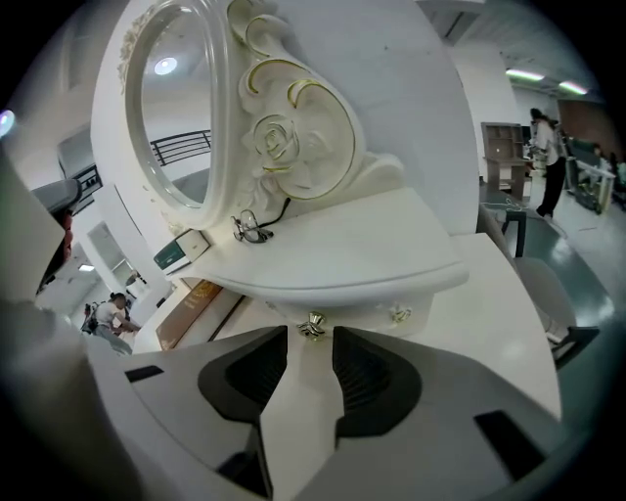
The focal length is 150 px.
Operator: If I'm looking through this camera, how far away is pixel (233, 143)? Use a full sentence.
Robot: The image puts pixel (233, 143) at a depth of 0.160 m.
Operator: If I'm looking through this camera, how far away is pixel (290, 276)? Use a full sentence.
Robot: The image puts pixel (290, 276) at a depth of 0.096 m.
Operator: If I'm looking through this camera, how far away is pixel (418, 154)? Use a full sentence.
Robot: The image puts pixel (418, 154) at a depth of 0.131 m.
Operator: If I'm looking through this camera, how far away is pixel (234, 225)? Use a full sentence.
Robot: The image puts pixel (234, 225) at a depth of 0.264 m.
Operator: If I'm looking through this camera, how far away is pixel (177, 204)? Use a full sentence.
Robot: The image puts pixel (177, 204) at a depth of 0.326 m.
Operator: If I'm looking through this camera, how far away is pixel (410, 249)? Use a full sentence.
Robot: The image puts pixel (410, 249) at a depth of 0.070 m.
